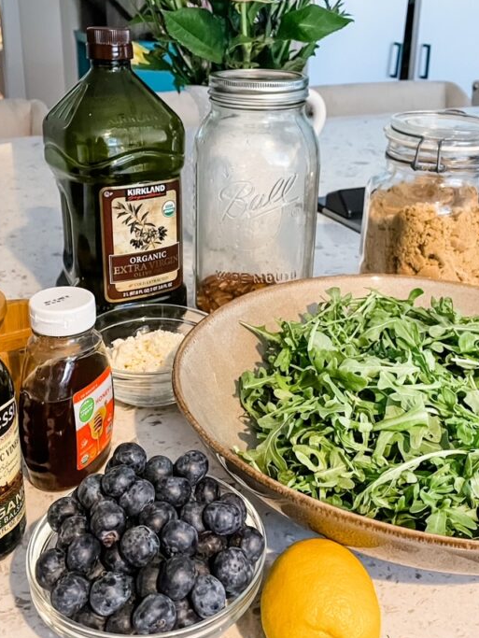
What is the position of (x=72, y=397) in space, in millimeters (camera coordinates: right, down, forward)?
(-130, 60, 549)

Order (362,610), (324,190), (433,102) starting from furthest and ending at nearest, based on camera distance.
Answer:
(433,102)
(324,190)
(362,610)

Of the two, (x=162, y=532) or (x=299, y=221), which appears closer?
(x=162, y=532)

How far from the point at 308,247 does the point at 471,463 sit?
39cm

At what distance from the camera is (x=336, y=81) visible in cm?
325

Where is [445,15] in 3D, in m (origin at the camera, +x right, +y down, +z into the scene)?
(0.99, -1.45, 3.26)

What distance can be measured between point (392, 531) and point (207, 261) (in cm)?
45

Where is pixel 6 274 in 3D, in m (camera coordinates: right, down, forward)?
(-0.32, -0.06, 0.96)

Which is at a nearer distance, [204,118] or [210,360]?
[210,360]

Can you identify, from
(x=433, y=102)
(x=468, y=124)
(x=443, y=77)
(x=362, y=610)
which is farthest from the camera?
(x=443, y=77)

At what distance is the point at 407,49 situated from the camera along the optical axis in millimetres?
3334

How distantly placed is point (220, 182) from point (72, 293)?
0.28 m

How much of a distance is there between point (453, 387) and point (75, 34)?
336cm

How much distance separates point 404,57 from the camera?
132 inches

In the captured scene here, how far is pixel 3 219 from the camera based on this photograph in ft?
3.78

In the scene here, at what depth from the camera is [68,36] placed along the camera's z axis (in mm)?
3628

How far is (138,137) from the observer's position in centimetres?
71

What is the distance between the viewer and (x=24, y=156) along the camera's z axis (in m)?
1.50

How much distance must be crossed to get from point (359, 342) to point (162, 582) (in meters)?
0.26

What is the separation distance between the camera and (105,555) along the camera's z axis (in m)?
0.46

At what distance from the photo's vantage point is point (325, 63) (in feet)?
10.5

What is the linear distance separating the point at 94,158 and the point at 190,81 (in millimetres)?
210
